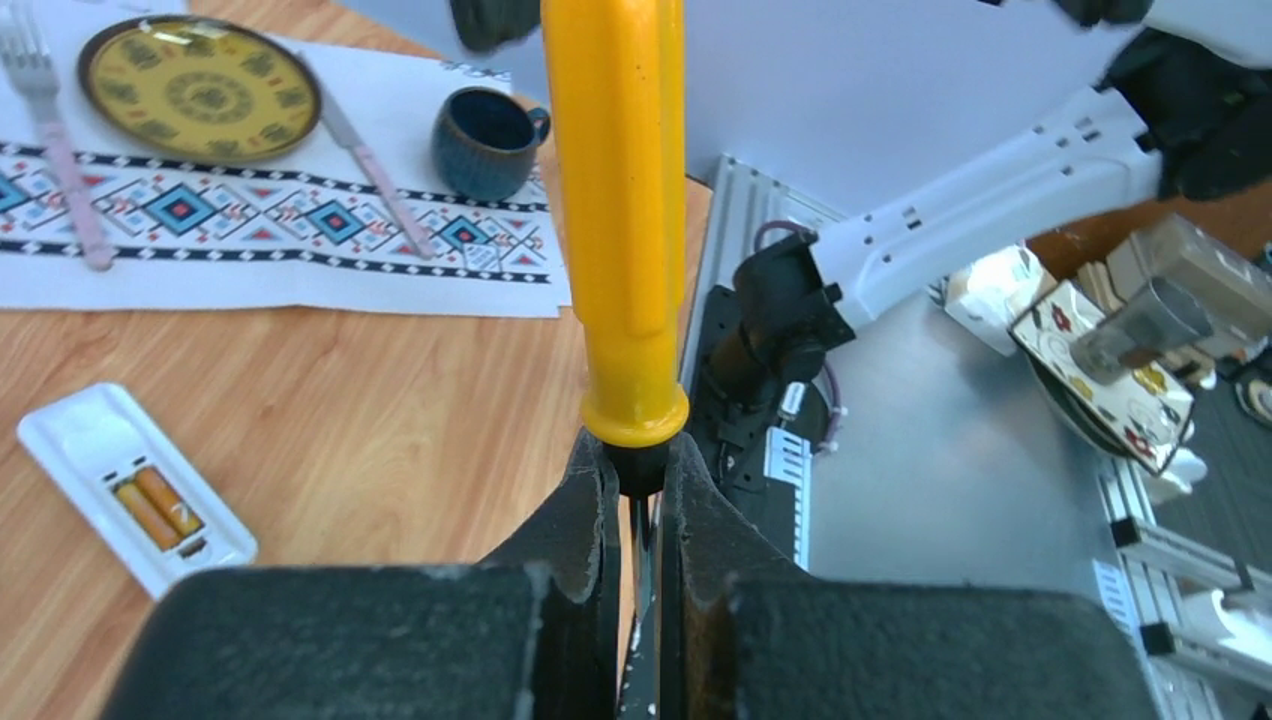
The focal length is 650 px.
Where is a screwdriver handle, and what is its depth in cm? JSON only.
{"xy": [611, 38], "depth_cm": 7.2}
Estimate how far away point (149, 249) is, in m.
0.412
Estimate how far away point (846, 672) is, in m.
0.031
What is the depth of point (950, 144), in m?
0.685
